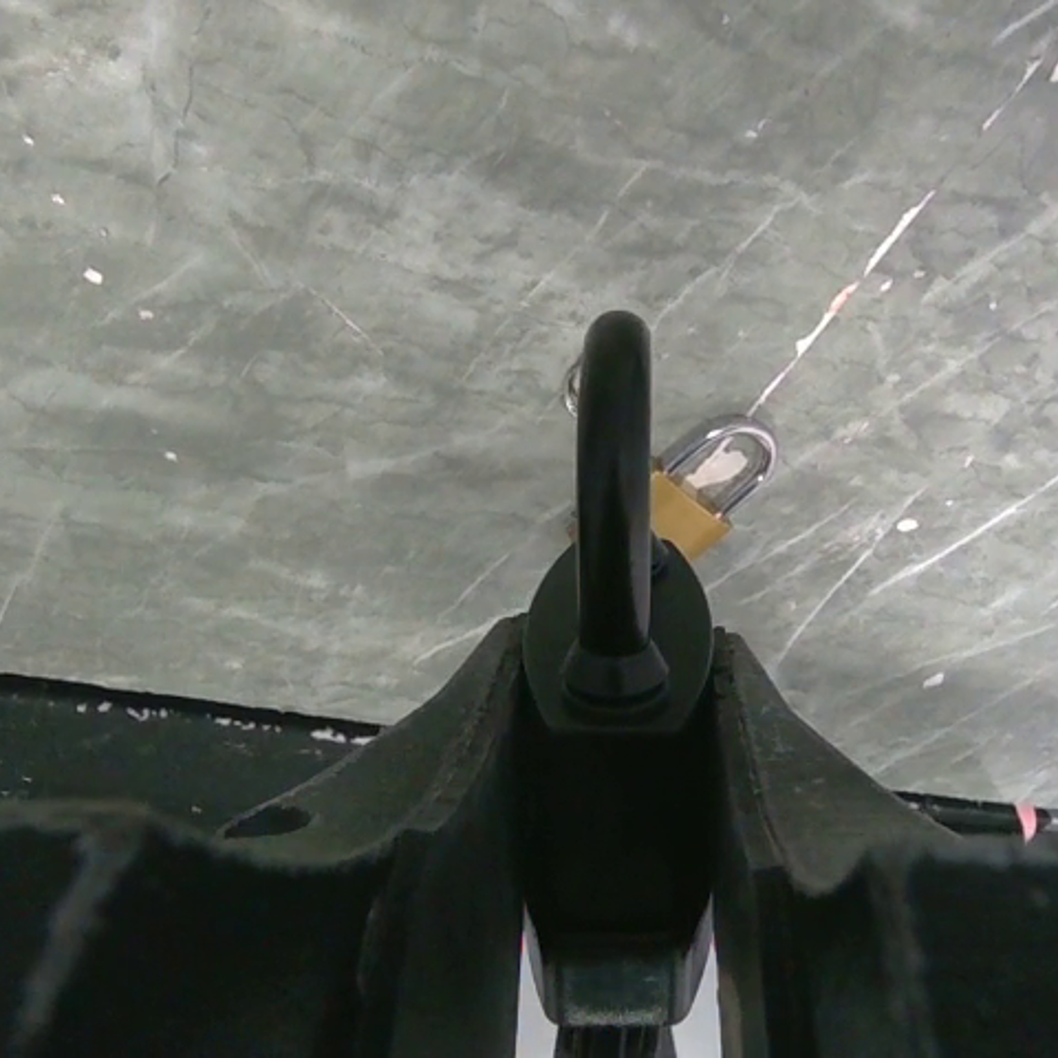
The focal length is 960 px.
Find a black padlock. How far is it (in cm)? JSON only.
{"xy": [616, 580], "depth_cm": 10.5}
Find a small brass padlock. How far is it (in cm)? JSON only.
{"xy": [710, 486], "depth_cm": 27.0}
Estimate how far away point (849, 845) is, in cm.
7.1
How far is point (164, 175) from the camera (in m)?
0.169
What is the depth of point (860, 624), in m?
0.345
